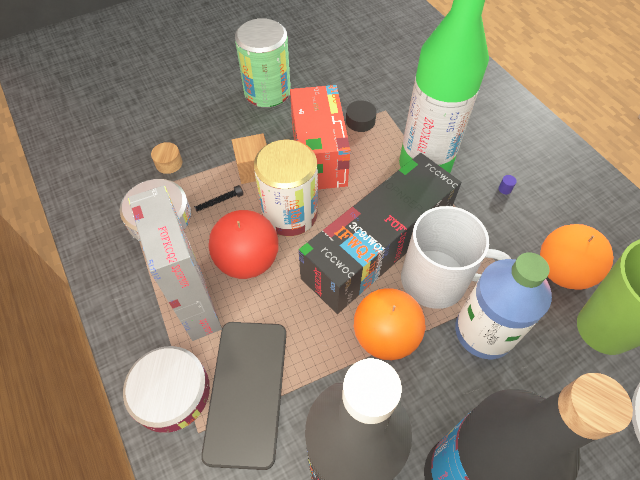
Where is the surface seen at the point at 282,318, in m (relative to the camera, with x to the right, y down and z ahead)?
(-0.045, 0.093, 0.600)

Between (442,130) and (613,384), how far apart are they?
0.413m

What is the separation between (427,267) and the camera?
0.539 metres

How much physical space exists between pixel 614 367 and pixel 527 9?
2.038m

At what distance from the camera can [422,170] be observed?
0.624 meters

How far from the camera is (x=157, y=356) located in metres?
0.540

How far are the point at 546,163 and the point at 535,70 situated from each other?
144.6cm

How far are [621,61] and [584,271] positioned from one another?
183.3 centimetres

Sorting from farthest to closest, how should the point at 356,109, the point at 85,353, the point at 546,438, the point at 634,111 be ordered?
the point at 634,111, the point at 85,353, the point at 356,109, the point at 546,438

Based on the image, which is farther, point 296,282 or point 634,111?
point 634,111

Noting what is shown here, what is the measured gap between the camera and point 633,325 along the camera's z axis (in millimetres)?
393

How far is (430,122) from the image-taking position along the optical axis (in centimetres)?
61.2

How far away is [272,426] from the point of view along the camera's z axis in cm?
52.8

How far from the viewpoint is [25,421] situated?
2.626ft

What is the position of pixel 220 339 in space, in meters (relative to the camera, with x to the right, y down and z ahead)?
(-0.114, 0.114, 0.579)

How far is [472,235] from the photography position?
57.7 cm

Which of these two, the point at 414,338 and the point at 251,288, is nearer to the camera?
the point at 414,338
